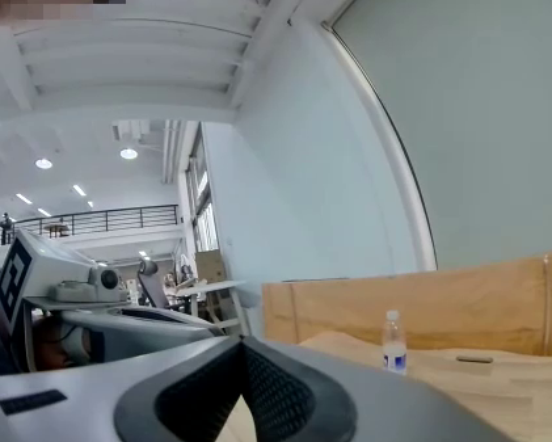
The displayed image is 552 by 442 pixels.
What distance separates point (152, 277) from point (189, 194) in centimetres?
422.4

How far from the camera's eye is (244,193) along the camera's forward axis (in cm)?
196.2

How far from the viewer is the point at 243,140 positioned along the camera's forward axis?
74.99 inches

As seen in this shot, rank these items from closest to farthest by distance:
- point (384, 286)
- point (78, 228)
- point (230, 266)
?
point (384, 286) < point (230, 266) < point (78, 228)

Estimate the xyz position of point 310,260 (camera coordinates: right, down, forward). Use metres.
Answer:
(0.214, 0.241, 1.213)

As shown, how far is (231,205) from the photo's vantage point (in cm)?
228.8

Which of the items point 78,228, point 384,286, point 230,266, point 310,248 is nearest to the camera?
point 384,286

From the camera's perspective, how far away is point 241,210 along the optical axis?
2.037m

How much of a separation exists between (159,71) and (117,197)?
17.781ft

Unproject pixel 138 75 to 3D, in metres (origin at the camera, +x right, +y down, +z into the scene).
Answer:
(-1.166, -1.349, 1.319)

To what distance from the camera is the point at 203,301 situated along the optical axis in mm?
2275

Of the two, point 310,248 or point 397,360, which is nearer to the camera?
point 397,360

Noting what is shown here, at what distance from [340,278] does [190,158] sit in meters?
5.548

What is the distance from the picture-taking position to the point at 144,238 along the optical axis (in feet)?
17.347

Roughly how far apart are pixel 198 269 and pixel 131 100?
197.0 centimetres

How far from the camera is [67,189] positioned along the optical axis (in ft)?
13.856

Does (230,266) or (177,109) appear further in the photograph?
(230,266)

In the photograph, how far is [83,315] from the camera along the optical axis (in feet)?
0.272

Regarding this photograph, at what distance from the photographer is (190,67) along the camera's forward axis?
1.492 m

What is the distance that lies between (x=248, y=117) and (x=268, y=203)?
87.7 cm

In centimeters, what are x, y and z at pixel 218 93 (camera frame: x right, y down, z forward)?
(-55.2, -131.9, 181.5)

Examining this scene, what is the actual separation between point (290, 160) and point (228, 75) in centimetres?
123.5

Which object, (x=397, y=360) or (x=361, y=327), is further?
(x=361, y=327)
